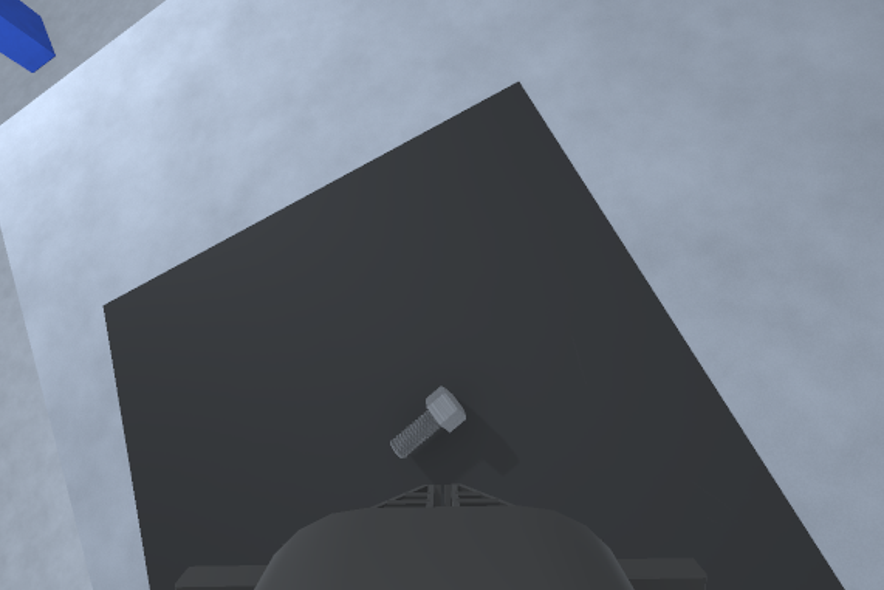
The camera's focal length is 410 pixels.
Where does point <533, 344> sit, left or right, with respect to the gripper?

right

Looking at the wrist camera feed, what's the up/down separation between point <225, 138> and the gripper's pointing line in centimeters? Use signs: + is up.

17.3

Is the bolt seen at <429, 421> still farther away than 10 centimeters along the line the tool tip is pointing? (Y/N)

N

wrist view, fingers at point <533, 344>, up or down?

up

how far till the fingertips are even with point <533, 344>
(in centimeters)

8.4

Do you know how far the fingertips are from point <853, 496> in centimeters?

18.4

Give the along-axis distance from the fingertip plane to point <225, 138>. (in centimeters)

18.4

